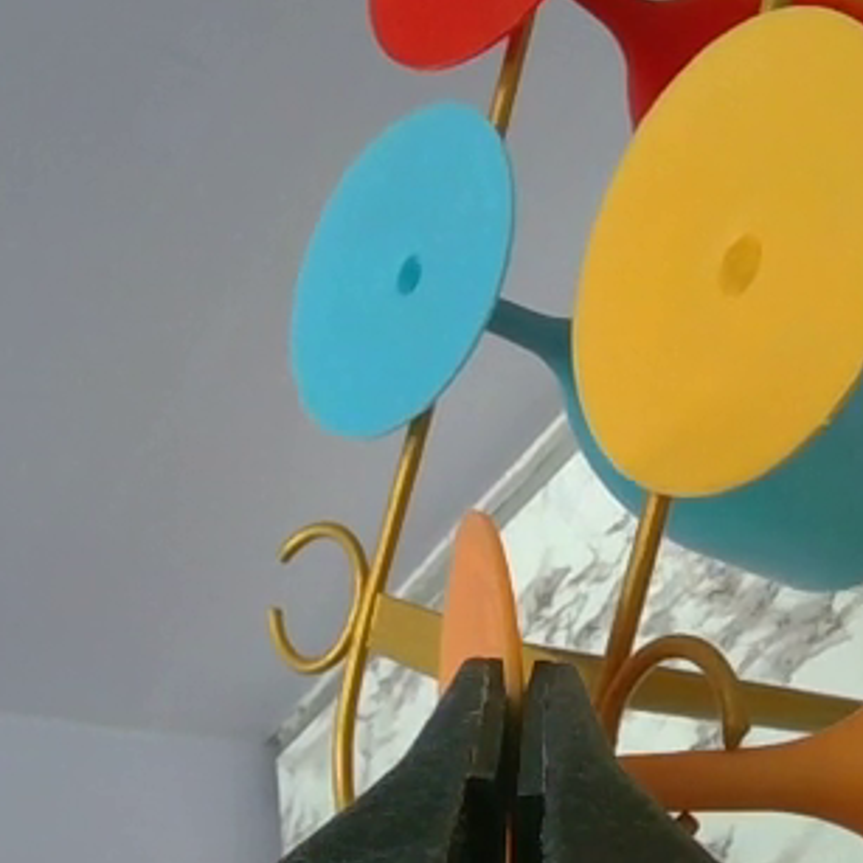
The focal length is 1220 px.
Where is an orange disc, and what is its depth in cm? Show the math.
Pixel: (754, 229)
Opposite edges: (654, 490), (843, 18)
Size in pixels = sqrt((843 - 654)^2 + (490 - 18)^2) = 508 px
Real size ≈ 7.6 cm
Distance = focal length * real size / size in pixels = 1220 * 7.6 / 508 = 18.3 cm
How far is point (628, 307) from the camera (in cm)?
20.7
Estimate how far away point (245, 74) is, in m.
0.576
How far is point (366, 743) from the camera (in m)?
0.962
